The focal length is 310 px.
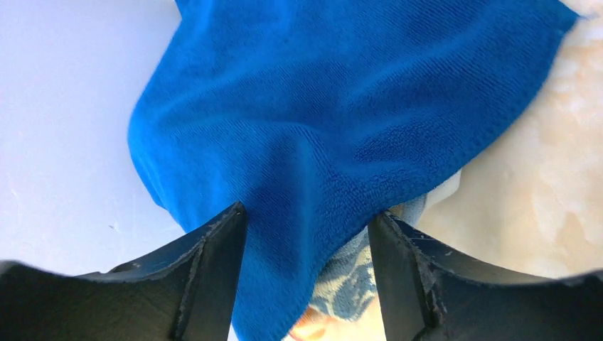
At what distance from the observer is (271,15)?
7.38 inches

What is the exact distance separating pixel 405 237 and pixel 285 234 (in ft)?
0.199

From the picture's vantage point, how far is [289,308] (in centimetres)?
14.0

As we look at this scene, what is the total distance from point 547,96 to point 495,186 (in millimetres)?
38

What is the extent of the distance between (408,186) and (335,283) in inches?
2.45

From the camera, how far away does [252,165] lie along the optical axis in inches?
6.03

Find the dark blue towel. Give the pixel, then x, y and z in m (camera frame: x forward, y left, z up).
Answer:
(341, 106), at (0.149, -0.017, 0.031)

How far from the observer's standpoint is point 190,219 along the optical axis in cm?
18.4

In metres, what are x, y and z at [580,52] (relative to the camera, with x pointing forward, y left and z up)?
(0.097, -0.087, 0.038)

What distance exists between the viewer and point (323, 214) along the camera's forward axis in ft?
0.425

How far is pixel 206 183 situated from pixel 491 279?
0.477 ft

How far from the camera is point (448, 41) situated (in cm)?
12.2

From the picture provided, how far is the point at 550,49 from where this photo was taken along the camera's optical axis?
102 mm

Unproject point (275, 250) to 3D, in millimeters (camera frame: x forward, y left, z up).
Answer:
(145, 15, -38)

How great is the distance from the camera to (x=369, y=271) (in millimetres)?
153

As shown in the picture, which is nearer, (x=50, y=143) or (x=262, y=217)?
(x=262, y=217)

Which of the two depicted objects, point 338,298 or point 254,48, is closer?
point 338,298

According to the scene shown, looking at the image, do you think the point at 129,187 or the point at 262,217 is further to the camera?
the point at 129,187
